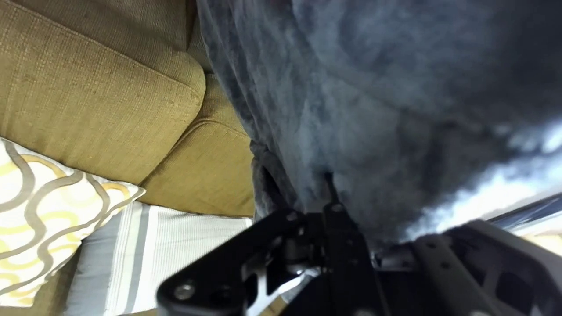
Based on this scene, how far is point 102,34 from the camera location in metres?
0.591

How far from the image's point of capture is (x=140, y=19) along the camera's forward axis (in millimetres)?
698

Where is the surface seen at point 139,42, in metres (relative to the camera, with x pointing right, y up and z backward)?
(-0.293, 0.238, -0.657)

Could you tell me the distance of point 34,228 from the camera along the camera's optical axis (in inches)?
26.21

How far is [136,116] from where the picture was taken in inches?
25.74

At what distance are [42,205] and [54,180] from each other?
5.5 centimetres

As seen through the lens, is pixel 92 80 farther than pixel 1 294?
No

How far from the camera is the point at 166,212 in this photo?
3.091 ft

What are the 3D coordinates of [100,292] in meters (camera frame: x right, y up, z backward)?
(-0.471, -0.343, -0.830)

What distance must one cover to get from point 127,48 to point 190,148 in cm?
25.2

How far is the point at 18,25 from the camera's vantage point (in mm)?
493

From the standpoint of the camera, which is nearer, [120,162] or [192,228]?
[120,162]

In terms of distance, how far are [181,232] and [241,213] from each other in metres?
0.196

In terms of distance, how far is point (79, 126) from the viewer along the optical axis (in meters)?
0.631

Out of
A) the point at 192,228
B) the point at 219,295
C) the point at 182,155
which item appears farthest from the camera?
the point at 192,228

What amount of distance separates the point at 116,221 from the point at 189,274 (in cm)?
88.2

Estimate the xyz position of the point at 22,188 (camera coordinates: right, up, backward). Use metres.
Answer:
(-0.514, -0.058, -0.635)

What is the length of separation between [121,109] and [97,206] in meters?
0.257

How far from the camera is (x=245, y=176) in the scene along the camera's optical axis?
88.4cm

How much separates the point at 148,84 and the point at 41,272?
20.42 inches

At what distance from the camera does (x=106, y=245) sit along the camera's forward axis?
33.17 inches

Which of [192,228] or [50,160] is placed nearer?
[50,160]

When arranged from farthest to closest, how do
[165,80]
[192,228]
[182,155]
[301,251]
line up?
[192,228], [182,155], [165,80], [301,251]
